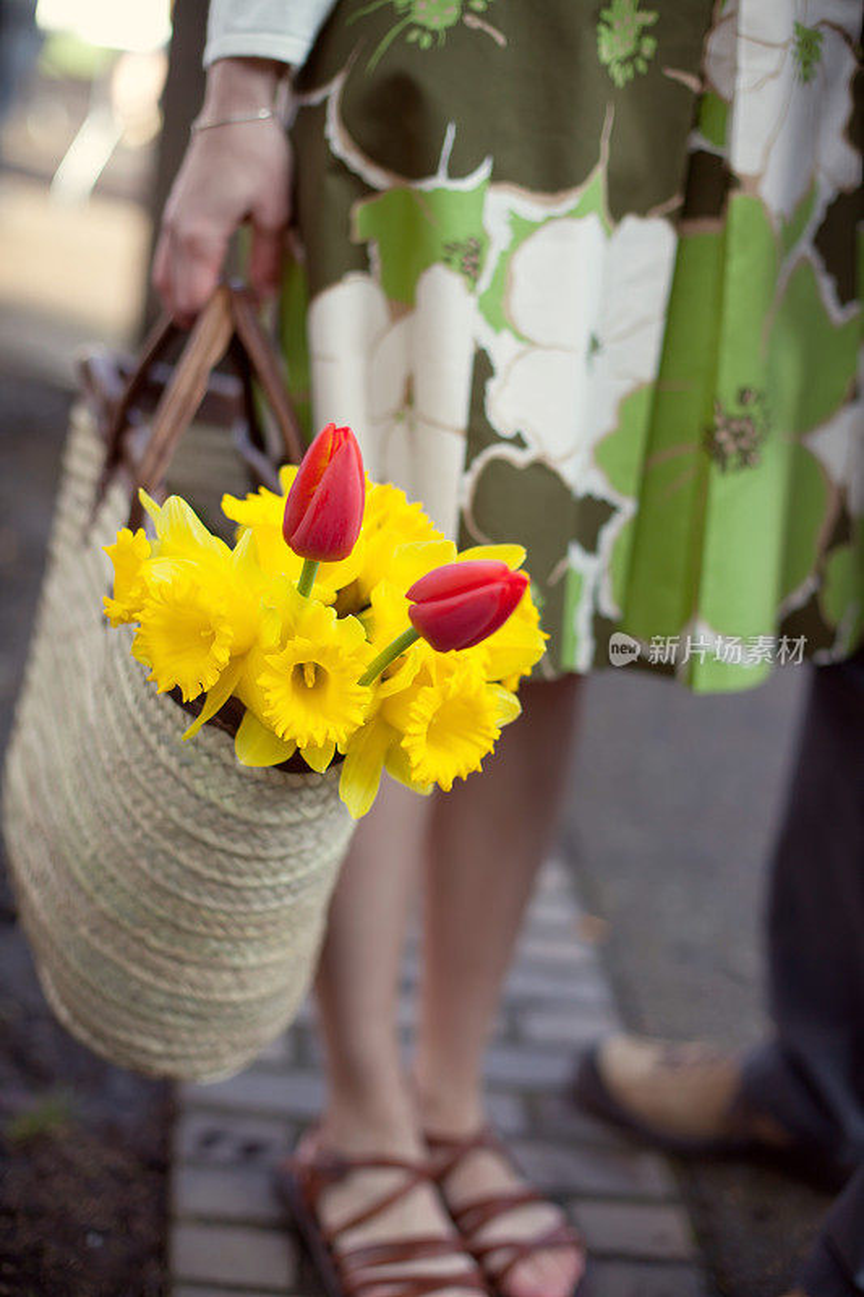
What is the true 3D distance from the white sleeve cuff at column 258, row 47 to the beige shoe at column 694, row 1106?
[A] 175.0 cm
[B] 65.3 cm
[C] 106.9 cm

[C] 106.9 cm

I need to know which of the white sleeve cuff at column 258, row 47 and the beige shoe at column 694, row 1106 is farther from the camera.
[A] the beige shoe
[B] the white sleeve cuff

[A] the beige shoe

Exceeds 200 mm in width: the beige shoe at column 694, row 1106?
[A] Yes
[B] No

[B] No

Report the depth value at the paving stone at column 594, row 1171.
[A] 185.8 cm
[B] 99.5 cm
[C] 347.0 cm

[A] 185.8 cm

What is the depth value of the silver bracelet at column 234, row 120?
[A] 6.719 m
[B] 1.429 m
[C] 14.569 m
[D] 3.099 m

[B] 1.429 m

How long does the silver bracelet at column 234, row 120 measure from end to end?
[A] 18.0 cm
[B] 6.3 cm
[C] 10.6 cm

[B] 6.3 cm

